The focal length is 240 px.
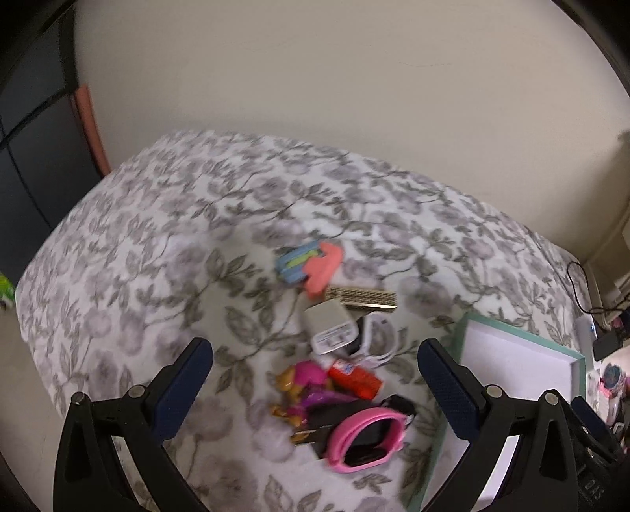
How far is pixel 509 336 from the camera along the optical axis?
230 mm

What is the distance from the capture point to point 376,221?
34.7 centimetres

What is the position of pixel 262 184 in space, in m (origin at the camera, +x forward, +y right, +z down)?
(0.394, -0.089, -0.149)

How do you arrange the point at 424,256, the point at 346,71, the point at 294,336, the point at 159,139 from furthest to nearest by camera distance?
the point at 159,139 → the point at 346,71 → the point at 424,256 → the point at 294,336

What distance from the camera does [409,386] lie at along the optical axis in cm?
21.5

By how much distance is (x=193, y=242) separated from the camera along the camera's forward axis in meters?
0.31

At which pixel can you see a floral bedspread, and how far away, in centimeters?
[158, 244], 30.9 centimeters

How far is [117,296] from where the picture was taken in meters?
0.26

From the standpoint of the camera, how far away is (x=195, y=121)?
57.0 centimetres

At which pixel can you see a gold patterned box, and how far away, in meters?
(362, 298), 0.258 meters

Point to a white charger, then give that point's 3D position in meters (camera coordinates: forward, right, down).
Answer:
(330,327), at (0.211, 0.014, 0.050)

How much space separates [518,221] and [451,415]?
0.56 m

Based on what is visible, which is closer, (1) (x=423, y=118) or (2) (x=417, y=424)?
(2) (x=417, y=424)

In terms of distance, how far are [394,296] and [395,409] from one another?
4.93 inches

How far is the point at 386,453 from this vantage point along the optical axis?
0.464ft

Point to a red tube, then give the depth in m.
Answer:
(354, 378), 0.203 m

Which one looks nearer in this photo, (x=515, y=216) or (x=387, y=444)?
(x=387, y=444)

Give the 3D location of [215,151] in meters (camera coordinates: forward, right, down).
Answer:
(0.475, -0.225, -0.274)

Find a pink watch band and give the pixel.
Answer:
(364, 437)

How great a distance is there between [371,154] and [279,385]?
46.8 centimetres

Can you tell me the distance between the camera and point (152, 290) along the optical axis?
265mm

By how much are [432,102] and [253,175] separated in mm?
375
